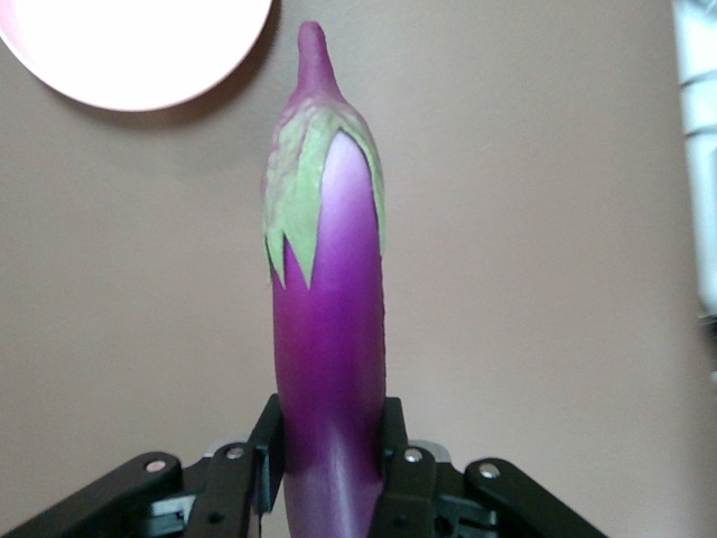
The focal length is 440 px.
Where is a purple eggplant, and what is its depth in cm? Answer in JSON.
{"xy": [322, 182], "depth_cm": 12.4}
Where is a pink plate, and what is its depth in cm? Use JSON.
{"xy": [118, 55], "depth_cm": 30.7}
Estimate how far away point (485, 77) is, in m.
0.324
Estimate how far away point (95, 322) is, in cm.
32.2
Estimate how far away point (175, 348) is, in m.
0.325
